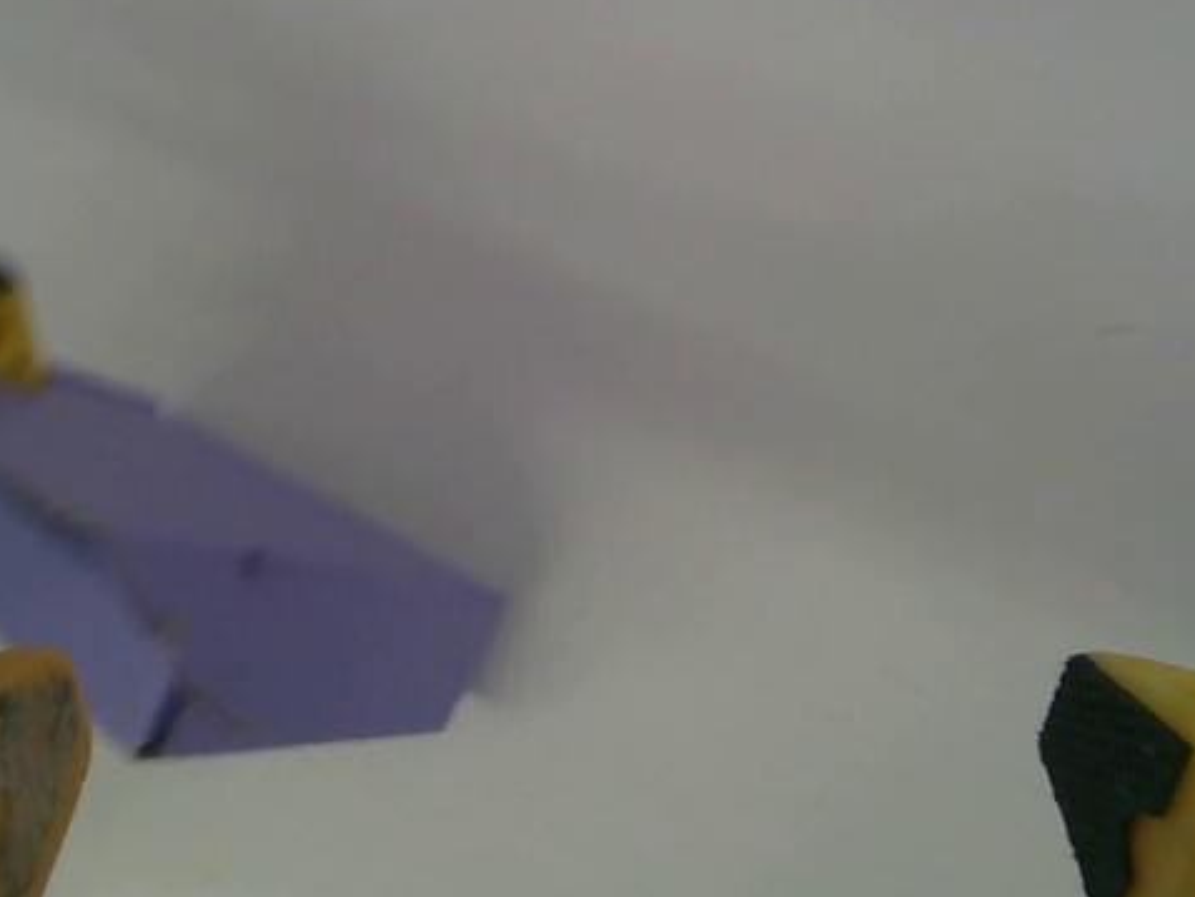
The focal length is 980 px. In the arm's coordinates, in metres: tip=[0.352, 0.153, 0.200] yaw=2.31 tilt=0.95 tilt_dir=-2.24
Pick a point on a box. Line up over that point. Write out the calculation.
Box: pixel (256, 595)
Spot straight below the gripper: (726, 792)
Error right in the image: about -0.074 m
Error up in the image: about 0.029 m
Image right, in the arm's axes = (cos(yaw), sin(yaw)) = (cos(2.31), sin(2.31)) = (-0.674, 0.739)
Image up, in the arm's axes = (-sin(yaw), cos(yaw)) = (-0.739, -0.674)
Move = error right * image right + error up * image up = -0.074 * (-0.674, 0.739) + 0.029 * (-0.739, -0.674) = (0.028, -0.074) m
Goal = tip + move = (0.352, 0.153) + (0.028, -0.074) = (0.380, 0.079) m
Length of the move = sqrt(0.028^2 + (-0.074)^2) = 0.079 m
Lined up already (within 0.02 m)? 0.079 >= 0.02, so no
